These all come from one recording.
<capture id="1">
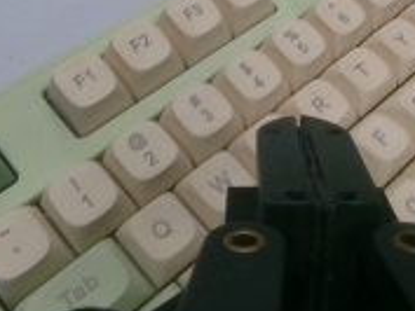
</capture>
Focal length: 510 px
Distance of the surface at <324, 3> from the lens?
15.8 cm.

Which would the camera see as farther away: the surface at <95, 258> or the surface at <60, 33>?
The surface at <60, 33>.

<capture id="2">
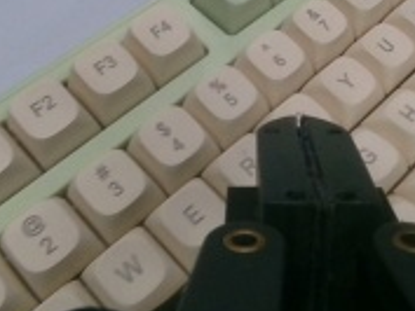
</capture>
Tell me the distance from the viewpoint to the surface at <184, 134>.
13.0 cm.

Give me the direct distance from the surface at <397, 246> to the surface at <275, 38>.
8.8 cm.

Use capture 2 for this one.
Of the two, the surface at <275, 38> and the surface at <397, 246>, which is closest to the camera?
The surface at <397, 246>.

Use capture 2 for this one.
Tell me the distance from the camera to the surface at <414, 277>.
6.2 cm.

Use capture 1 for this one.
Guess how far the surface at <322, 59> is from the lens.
15.2 cm.

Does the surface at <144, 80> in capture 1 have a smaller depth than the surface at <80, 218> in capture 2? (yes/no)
No.

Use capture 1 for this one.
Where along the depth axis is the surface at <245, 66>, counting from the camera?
14.6 cm.

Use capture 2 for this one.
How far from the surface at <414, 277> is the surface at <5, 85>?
16.2 cm.

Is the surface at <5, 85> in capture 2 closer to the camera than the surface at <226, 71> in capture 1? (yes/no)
No.

